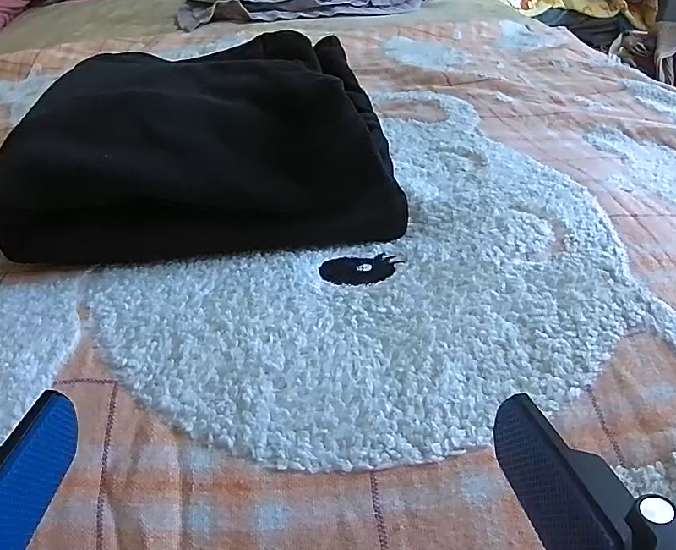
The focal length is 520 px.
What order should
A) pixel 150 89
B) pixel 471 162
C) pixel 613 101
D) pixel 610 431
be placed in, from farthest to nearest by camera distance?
1. pixel 613 101
2. pixel 471 162
3. pixel 150 89
4. pixel 610 431

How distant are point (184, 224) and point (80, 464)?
0.113 m

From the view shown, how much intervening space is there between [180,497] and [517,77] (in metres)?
0.460

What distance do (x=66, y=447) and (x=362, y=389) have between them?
0.094m

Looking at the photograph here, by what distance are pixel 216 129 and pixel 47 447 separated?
0.170m

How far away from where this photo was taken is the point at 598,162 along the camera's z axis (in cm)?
29.8

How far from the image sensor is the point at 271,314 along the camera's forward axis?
18.9 cm

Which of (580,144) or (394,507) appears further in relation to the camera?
(580,144)

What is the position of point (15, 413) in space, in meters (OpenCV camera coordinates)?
(-0.107, 0.048, 0.145)

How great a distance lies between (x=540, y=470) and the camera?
0.286 ft

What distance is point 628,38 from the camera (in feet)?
4.267

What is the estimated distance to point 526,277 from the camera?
20.1 centimetres

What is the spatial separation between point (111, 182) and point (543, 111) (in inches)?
12.65

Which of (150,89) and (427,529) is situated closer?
(427,529)

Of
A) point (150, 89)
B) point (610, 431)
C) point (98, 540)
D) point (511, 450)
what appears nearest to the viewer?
point (511, 450)

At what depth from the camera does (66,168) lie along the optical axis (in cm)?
19.2

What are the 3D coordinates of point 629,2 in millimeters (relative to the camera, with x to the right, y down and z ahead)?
(1011, -894, 1375)

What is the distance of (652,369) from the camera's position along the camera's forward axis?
163 millimetres

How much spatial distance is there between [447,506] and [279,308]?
9.4 centimetres

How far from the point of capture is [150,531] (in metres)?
0.125

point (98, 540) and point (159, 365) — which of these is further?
point (159, 365)

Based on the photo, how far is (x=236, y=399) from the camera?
0.521 feet

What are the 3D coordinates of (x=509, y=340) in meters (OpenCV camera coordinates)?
(0.062, 0.024, 0.178)
